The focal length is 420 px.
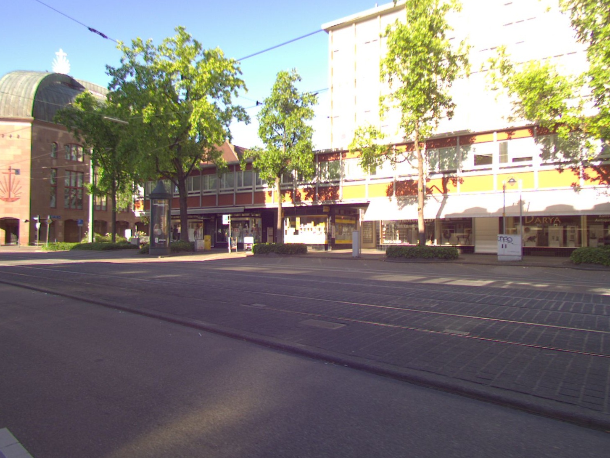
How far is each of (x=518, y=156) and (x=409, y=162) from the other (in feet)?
22.5

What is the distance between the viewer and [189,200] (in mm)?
42226

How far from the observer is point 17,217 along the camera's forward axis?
54171 mm

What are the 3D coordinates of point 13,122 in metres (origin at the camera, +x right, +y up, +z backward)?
(-38.00, 13.44, -54.17)

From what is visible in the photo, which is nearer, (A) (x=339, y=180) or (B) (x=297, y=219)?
(A) (x=339, y=180)

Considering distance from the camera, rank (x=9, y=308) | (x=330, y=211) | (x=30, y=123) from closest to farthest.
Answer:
(x=9, y=308) → (x=330, y=211) → (x=30, y=123)

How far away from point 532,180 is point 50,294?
988 inches

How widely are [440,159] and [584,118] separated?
29.4 feet

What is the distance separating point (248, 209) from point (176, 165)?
837 cm

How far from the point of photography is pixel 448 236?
30.4m

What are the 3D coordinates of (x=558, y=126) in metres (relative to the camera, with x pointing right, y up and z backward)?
(14.71, 5.74, -24.30)

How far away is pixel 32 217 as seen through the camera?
180ft

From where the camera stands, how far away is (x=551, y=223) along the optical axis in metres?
31.1

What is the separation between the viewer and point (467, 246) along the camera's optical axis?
29.1 meters

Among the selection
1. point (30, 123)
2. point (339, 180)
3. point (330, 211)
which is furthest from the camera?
point (30, 123)

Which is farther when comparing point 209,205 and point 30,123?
point 30,123

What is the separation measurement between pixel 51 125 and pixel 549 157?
194ft

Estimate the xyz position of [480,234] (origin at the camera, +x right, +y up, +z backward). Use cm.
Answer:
(1199, -35, -2880)

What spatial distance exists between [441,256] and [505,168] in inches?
299

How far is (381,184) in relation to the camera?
101ft

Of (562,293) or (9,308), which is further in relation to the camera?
(562,293)

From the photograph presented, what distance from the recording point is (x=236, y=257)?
2926 cm

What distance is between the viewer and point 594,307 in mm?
7827
